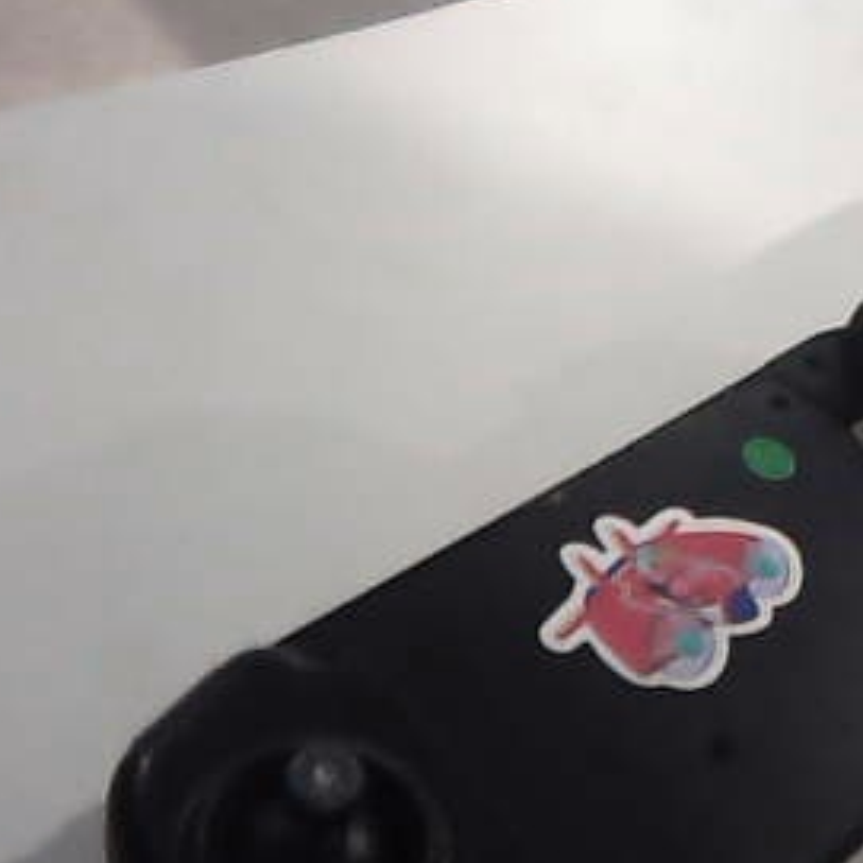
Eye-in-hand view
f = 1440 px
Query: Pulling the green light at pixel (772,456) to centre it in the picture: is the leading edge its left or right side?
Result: Left
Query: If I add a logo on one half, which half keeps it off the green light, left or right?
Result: Left
